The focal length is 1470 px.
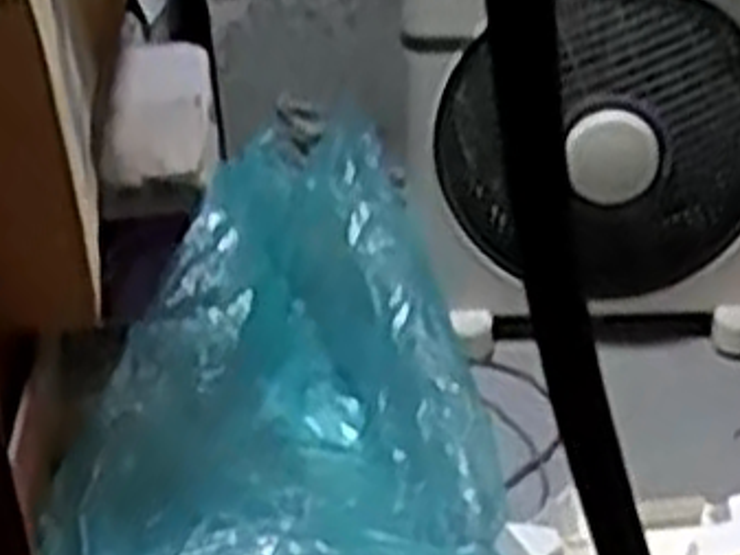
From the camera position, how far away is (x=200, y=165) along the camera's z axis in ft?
3.915

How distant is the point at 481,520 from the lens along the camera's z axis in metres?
1.021

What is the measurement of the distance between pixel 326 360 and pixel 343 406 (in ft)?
0.243

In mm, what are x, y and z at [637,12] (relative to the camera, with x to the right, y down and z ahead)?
(209, -208, 1146)

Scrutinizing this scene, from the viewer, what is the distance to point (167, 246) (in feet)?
3.791

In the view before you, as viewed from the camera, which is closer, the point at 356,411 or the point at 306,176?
the point at 356,411

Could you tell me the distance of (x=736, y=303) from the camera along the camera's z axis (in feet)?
4.123

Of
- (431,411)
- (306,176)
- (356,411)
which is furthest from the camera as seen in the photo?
(306,176)

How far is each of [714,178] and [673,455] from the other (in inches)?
10.84

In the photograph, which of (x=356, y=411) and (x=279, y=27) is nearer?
(x=356, y=411)

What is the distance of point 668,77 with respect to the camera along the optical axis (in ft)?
3.926

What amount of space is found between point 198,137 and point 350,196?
0.456ft

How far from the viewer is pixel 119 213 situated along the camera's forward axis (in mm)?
1150

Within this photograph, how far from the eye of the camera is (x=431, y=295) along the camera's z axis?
1176 mm

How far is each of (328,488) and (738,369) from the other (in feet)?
1.385

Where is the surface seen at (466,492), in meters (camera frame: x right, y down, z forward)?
(0.067, 0.151, 1.026)

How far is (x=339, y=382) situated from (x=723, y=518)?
37.9 cm

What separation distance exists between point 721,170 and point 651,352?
0.571 feet

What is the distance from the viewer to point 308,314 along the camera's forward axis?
1.280 meters

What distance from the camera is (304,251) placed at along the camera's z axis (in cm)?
128.2

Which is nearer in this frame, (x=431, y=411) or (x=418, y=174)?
(x=431, y=411)

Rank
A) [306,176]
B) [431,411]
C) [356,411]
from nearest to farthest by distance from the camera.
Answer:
[431,411], [356,411], [306,176]

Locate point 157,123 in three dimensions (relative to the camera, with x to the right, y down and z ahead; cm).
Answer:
(-17.1, -12.4, 122.3)
